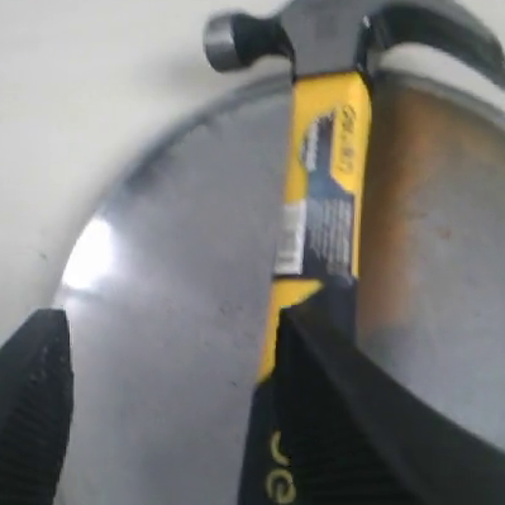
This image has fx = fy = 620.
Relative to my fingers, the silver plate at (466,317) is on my right.
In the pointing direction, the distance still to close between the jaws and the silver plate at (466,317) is 6.3 centimetres.
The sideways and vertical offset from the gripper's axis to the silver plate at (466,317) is 9.0 centimetres to the right and 3.3 centimetres down.
